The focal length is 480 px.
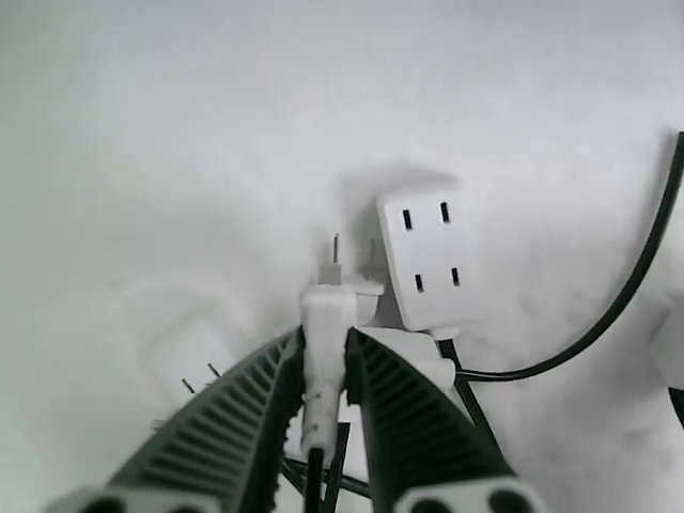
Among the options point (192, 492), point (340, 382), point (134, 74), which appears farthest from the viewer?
point (134, 74)

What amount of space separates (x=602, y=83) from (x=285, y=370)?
0.426 feet

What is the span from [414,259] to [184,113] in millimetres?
90

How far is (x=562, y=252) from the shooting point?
168mm

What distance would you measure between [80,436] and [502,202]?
0.191 meters

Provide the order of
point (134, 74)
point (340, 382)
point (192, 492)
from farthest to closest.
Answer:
point (134, 74) > point (340, 382) > point (192, 492)

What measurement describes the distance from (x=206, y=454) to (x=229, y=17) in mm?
128

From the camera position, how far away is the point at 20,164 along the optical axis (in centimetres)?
17.0

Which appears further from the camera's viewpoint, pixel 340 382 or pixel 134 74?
pixel 134 74

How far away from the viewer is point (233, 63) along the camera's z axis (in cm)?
15.6

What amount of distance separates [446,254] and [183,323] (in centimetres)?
10.2

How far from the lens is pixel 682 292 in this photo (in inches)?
6.67

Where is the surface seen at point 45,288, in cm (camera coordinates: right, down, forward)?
(-10.8, 1.3, 18.4)

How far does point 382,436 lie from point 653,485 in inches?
6.67

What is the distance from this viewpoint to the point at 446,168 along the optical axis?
6.35 inches

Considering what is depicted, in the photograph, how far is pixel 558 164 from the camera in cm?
15.9

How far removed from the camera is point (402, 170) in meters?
0.162

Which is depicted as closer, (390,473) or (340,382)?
(390,473)

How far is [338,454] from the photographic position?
0.617 ft

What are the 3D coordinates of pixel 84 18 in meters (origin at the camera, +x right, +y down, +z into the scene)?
(-0.078, -0.074, 0.154)

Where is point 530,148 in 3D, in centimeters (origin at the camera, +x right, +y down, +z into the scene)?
(6.5, -3.4, 15.8)

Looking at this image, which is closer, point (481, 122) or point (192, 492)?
point (192, 492)

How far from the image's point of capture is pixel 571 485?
0.642 ft
